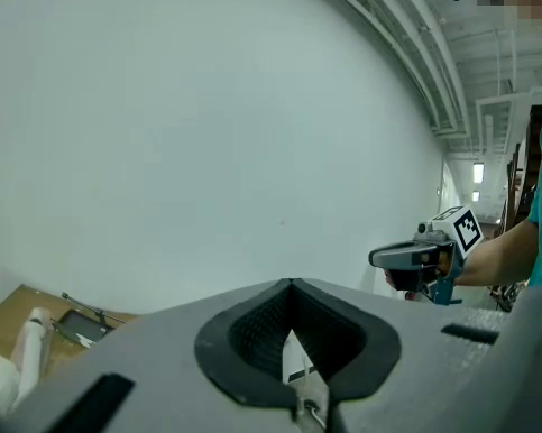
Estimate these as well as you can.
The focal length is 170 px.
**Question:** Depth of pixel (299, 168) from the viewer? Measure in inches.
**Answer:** The depth is 26.7 inches.

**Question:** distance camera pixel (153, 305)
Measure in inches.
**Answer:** Around 20.3 inches.

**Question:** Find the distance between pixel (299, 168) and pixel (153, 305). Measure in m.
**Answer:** approx 0.760 metres

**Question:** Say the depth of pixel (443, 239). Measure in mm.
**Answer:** Looks like 185 millimetres.

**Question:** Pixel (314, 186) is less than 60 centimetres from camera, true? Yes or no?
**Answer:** No.

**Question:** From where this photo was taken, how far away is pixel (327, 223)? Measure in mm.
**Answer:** Approximately 793 millimetres.

